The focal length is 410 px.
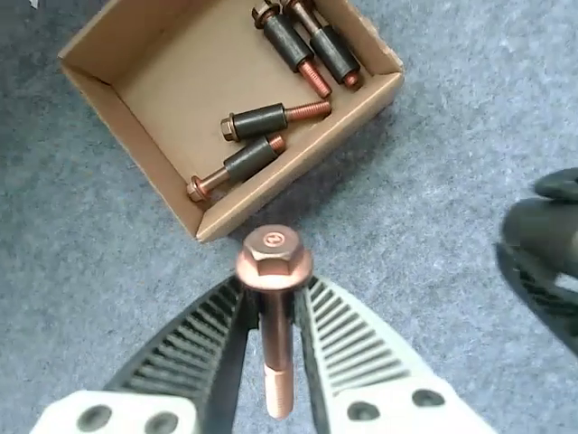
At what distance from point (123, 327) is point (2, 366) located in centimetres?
11.3

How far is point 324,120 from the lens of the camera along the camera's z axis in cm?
26.5

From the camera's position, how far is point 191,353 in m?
0.090

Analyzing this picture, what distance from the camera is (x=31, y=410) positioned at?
1.048 ft

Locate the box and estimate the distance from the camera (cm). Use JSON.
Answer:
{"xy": [282, 170], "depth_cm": 22.9}

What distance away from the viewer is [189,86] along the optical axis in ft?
0.958

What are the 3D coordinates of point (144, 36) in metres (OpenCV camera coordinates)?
(-0.100, -0.124, 0.283)

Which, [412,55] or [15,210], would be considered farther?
[15,210]

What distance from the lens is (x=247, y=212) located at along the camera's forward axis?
0.843ft

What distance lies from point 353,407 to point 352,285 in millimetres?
206

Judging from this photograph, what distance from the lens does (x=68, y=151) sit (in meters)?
0.312

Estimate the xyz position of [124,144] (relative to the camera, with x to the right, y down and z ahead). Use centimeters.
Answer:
(-10.1, -4.4, 25.1)

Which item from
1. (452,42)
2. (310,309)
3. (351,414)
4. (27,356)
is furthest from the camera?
(27,356)

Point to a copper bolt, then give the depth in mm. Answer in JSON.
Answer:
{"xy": [278, 353], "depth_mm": 120}

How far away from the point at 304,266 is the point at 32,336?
308 millimetres

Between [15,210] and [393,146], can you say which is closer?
[393,146]

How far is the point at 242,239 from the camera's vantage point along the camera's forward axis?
289 millimetres

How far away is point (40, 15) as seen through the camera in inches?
12.38

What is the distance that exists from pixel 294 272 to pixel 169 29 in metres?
0.256
